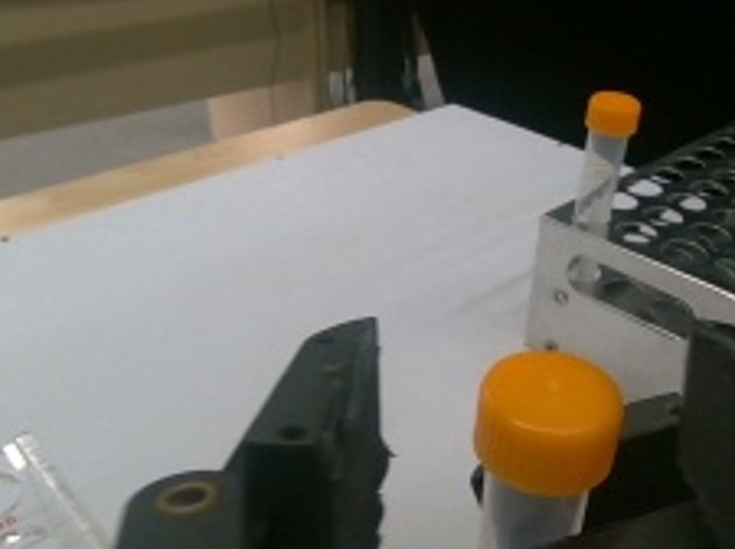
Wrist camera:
Question: What's the minimum gripper opening that fits around the orange cap at (550, 419), in cm?
Answer: Measured across, the orange cap at (550, 419) comes to 2.0 cm.

Question: Depth estimate for the orange cap at (550, 419), please. Measure in cm.
Answer: The orange cap at (550, 419) lies at roughly 9.8 cm from the camera.

